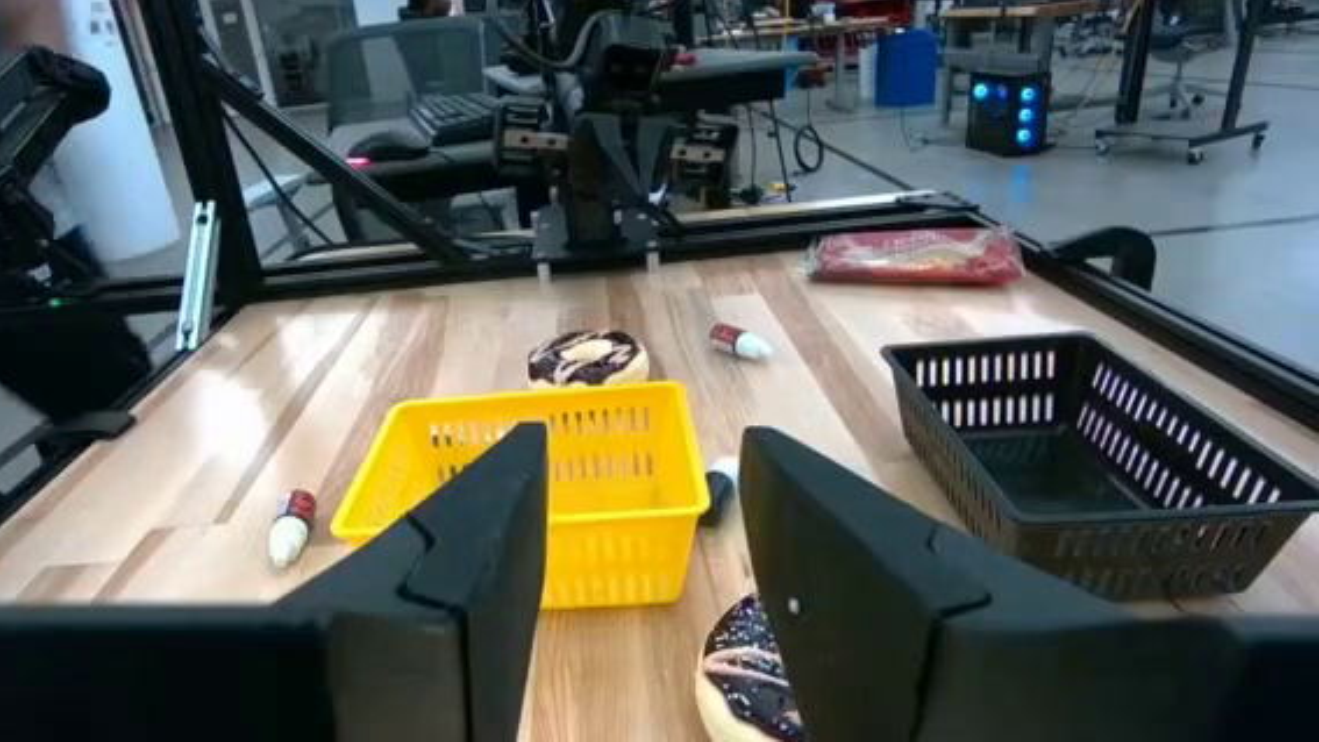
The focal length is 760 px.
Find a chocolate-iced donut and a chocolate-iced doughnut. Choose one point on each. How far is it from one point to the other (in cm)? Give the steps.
Chocolate-iced donut: at (582, 359), depth ≈ 49.4 cm
Chocolate-iced doughnut: at (743, 691), depth ≈ 24.5 cm
Offset across the image ≈ 10.9 cm
Depth offset = 49.4 - 24.5 = 24.9 cm
Distance = √(offset across the image² + depth offset²) = √(10.9² + 24.9²) = 27.2 cm
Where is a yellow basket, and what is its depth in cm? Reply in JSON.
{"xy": [633, 533], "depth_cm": 29.1}
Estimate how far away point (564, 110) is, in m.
0.59
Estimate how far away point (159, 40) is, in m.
0.66
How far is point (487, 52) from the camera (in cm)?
188.4
